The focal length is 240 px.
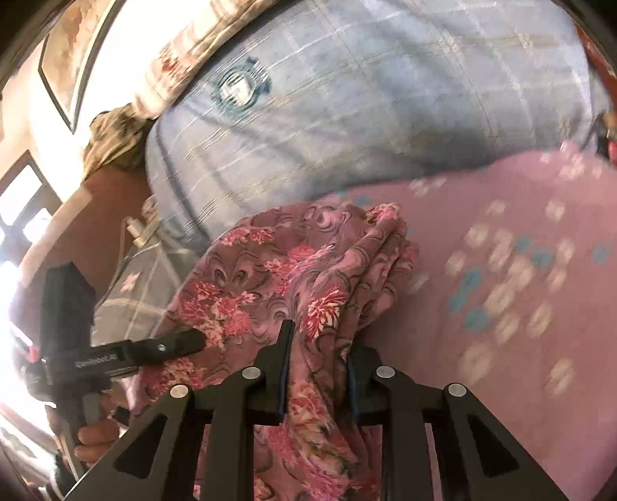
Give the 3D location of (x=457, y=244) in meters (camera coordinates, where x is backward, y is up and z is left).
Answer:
(-0.201, 0.008, -0.143)

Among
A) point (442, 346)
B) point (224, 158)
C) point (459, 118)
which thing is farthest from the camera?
point (224, 158)

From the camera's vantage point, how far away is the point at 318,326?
0.099 meters

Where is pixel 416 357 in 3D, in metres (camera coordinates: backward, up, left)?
(-0.154, -0.080, -0.081)

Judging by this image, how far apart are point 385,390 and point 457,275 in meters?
0.158

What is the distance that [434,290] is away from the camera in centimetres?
18.5

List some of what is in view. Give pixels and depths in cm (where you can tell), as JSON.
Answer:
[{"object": "blue plaid cloth", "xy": [349, 112], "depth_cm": 34.5}, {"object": "pink flowered sheet", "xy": [506, 289], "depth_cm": 14.0}, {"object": "garment", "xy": [294, 269]}]

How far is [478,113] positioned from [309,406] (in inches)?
16.16

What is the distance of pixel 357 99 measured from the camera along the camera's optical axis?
32.7 cm

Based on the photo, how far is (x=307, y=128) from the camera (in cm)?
39.0

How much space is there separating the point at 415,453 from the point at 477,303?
0.156 metres

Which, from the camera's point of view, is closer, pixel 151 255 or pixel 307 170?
pixel 307 170

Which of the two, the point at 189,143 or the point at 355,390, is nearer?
the point at 355,390

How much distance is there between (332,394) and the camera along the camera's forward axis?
0.268ft

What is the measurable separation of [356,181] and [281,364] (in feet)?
1.240

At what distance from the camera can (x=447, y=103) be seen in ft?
0.884

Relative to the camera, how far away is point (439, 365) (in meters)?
0.140

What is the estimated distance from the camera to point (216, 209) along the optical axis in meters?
0.583
